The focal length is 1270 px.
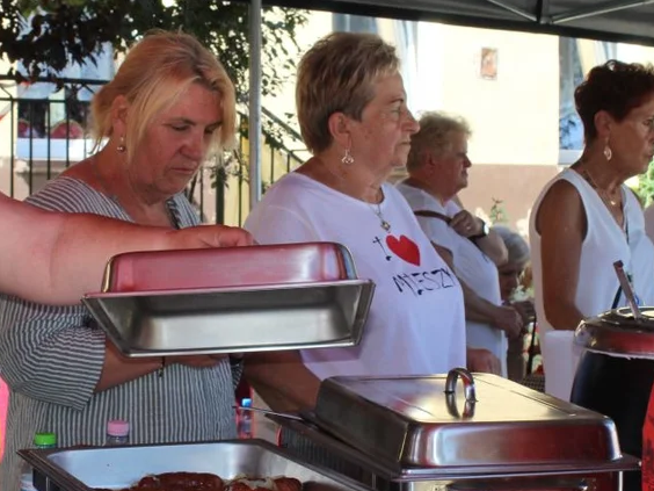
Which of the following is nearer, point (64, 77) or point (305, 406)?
point (305, 406)

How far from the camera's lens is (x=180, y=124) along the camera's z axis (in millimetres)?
2398

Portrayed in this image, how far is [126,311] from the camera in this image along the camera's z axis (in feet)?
5.12

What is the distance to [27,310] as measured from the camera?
2163 mm

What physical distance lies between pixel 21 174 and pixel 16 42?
1.44m

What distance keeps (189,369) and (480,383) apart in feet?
1.82

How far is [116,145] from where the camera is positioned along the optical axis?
7.97 feet

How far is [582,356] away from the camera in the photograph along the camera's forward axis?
2.11 meters

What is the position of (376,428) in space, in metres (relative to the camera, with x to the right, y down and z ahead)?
(0.07, 0.25, 1.76)

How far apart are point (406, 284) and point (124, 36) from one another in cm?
446

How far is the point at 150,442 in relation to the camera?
2136 mm

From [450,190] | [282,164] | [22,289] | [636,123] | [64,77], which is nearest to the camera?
[22,289]

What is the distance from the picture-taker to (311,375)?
8.07 feet

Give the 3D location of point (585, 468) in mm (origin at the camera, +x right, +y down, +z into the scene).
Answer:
(338, 292, 1691)

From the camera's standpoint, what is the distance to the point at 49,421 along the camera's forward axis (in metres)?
2.25

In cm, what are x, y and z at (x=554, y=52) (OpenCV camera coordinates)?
(264, -224, 1487)

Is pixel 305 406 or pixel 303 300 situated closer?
pixel 303 300

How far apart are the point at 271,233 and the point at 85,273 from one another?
82 cm

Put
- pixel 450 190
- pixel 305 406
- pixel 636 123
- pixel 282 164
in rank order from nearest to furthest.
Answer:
pixel 305 406, pixel 636 123, pixel 450 190, pixel 282 164

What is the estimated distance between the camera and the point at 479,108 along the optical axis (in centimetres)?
1423

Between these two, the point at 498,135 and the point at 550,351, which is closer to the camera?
the point at 550,351

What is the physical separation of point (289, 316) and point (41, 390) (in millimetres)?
744

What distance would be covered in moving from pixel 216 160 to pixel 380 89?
0.39 metres
